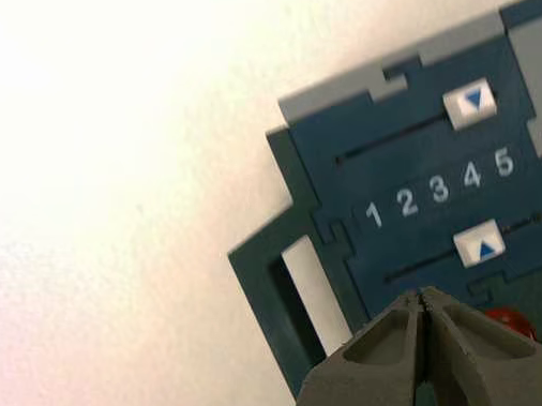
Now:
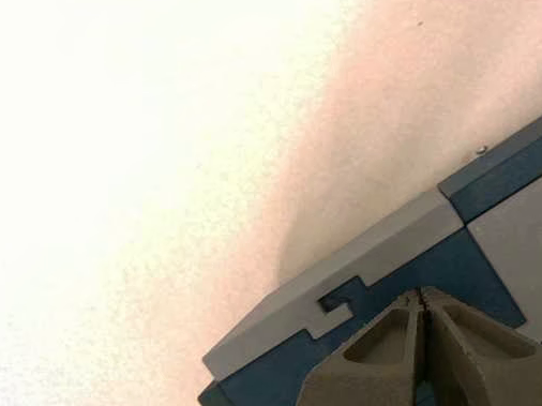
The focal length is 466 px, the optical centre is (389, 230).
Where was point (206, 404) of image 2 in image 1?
[273, 145]
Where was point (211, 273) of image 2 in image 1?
[256, 94]
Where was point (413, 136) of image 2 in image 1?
[454, 9]
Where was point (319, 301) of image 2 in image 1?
[383, 72]
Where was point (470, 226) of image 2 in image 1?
[510, 32]
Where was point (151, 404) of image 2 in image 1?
[176, 204]
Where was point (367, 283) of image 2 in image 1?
[424, 64]
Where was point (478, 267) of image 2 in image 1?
[509, 66]
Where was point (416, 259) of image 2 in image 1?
[464, 50]
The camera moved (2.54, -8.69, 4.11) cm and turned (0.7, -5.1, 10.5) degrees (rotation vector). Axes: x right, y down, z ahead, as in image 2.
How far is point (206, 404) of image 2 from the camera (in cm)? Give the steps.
In image 1: (273, 145)
Lens distortion: small
Corrected for the turn = (273, 145) rotated by (-0.7, 5.1, -10.5) degrees = (304, 171)
Parallax in y = 171 - 404 = -233 px
Pixels from centre = 171 - 230 = -59 px
Depth = (focal length * move down - pixels from centre * move ahead) / parallax = (466 * (-8.69) - (-59) * 4.11) / (-233) = (-4049.54 - (-242.49)) / (-233) = -3807.05 / (-233) = 16.3 cm
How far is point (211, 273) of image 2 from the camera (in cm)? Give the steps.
In image 1: (256, 94)
Lens distortion: small
Corrected for the turn = (256, 94) rotated by (-0.7, 5.1, -10.5) degrees = (279, 125)
Parallax in y = 125 - 273 = -148 px
Pixels from centre = 125 - 230 = -105 px
Depth = (focal length * move down - pixels from centre * move ahead) / parallax = (466 * (-8.69) - (-105) * 4.11) / (-148) = (-4049.54 - (-431.55)) / (-148) = -3617.99 / (-148) = 24.4 cm
